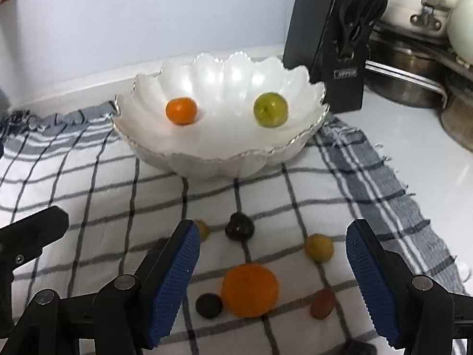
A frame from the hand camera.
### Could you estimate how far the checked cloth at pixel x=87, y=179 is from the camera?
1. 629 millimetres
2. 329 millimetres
2

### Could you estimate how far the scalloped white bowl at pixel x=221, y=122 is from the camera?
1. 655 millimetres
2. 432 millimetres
2

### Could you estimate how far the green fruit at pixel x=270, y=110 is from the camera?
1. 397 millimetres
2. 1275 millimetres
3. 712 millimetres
1

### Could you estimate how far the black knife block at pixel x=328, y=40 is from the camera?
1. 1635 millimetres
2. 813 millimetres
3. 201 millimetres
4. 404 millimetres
4

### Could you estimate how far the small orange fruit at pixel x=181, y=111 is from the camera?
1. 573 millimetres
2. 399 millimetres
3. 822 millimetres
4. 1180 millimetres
2

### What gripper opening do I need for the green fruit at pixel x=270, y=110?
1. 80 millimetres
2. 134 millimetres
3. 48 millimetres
3

